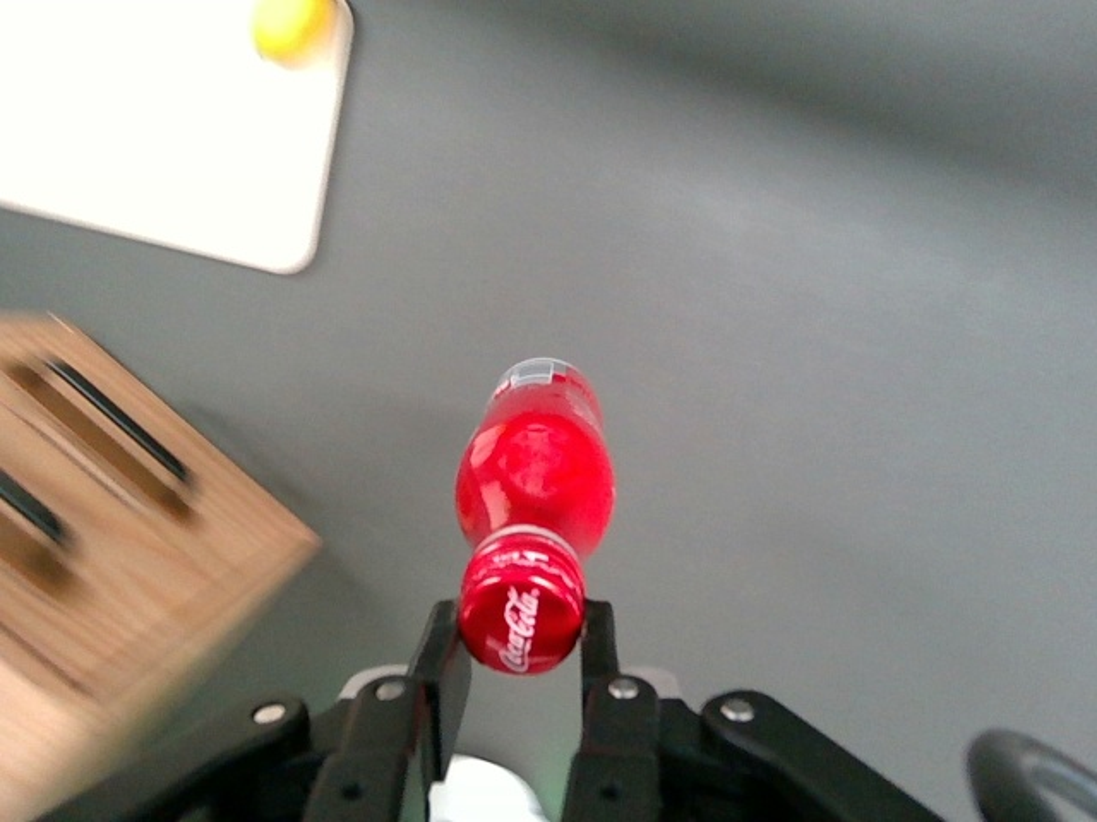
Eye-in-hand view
<question>Given the location of the bottle @ x=535, y=475, what camera-frame translation (left/right, up/down, forward/back) would bring the cap @ x=523, y=589 to it?</question>
<answer>0.1 cm to the right; 2.0 cm up; 4.6 cm forward</answer>
<question>So the gripper opens to 5.5 cm. Is the cap @ x=523, y=589 too wide for it? Write 1 for yes and 0 for no.</question>
<answer>0</answer>
